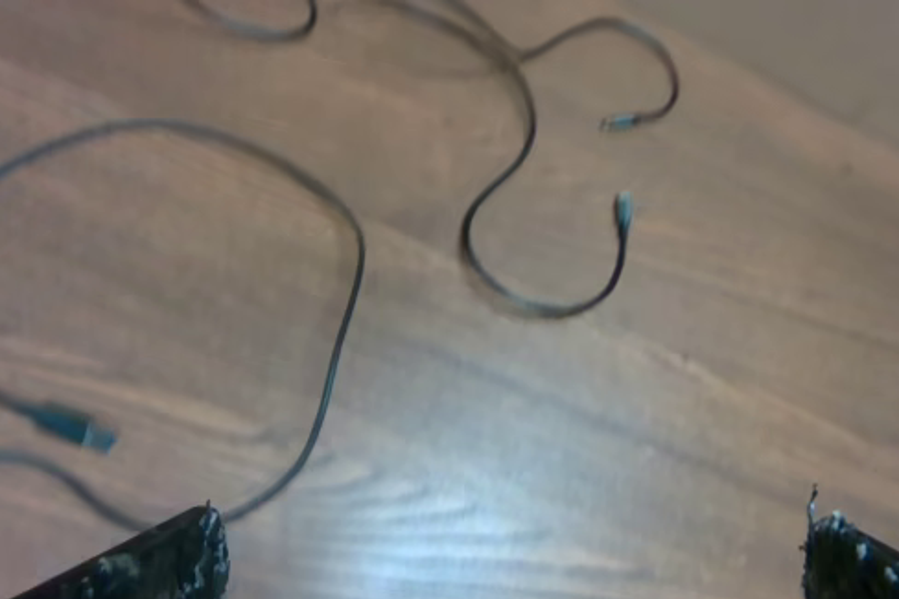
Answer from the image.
Along the tool axis, the small plug at 58,421 sits beyond the tool tip by 20.0 cm.
The horizontal offset in the image from the tool tip to the small plug at 58,421 is 25.7 cm to the left.
